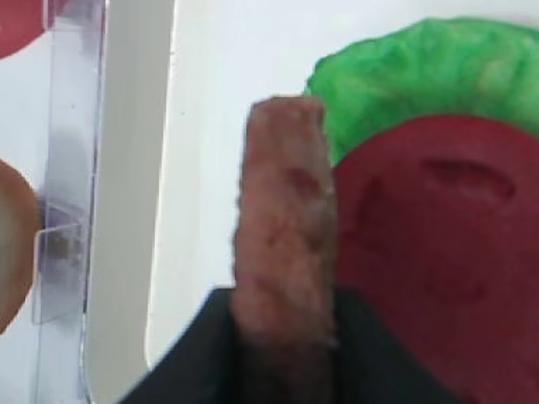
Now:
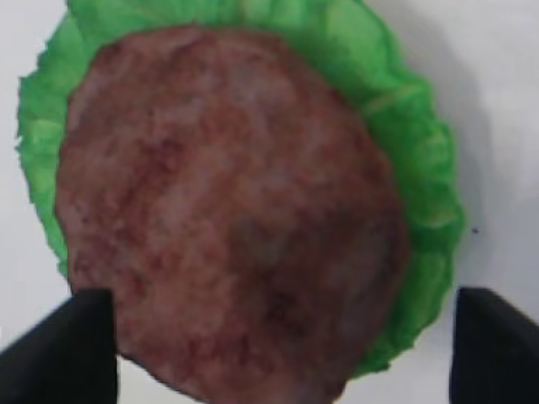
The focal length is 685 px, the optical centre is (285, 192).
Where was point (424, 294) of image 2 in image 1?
out of view
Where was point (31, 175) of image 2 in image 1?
hidden
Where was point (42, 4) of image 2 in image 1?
[275, 82]
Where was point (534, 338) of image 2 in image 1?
on the gripper
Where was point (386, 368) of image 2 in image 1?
out of view
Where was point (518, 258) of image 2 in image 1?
out of view
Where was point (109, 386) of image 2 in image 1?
on the gripper
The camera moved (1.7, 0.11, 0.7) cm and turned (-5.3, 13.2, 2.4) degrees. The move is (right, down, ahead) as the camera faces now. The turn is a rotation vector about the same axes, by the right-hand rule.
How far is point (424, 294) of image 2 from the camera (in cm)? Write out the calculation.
In image 1: out of view, so can't triangulate
Depth: about 15.6 cm
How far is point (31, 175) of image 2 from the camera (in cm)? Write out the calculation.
In image 1: hidden, so can't triangulate
Depth: about 19.6 cm
